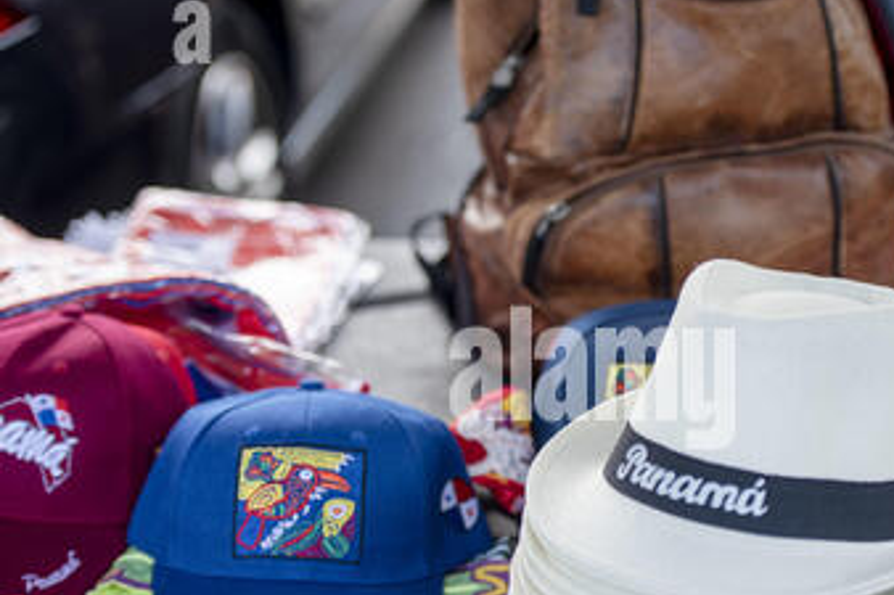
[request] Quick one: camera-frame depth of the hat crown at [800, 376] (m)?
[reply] 0.97 metres
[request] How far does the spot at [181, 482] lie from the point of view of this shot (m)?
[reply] 1.18 metres
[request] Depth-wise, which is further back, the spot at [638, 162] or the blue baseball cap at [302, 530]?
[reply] the spot at [638, 162]
